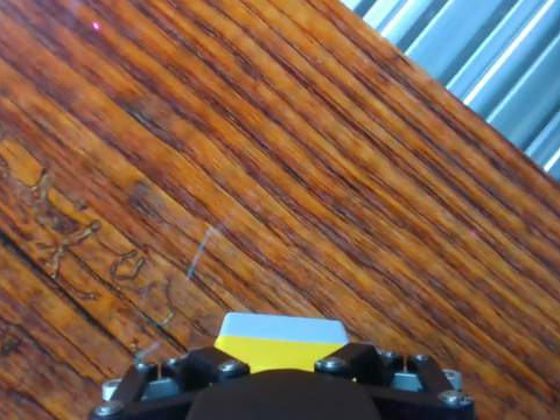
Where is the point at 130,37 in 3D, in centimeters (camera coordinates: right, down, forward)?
(-10.8, -12.4, 38.2)

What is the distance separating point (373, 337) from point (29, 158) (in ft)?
0.94

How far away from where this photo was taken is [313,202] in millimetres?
393

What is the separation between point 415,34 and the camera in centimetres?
38.7

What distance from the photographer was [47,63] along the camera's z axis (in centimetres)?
38.1

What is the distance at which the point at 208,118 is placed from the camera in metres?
0.39

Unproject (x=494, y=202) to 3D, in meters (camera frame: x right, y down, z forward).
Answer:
(0.162, -0.006, 0.396)

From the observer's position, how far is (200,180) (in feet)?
1.28

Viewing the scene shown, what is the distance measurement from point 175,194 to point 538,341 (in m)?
0.30

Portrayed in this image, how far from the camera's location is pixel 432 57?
388 mm

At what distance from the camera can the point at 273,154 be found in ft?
1.28

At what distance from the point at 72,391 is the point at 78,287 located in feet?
0.25

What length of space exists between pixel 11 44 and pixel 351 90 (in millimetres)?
246

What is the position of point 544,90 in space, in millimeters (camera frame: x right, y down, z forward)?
(198, -90, 393)

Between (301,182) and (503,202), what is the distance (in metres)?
0.15

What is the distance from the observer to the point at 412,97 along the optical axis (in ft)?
1.28

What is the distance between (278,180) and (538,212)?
199 mm

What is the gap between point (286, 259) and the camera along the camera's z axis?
39.5cm
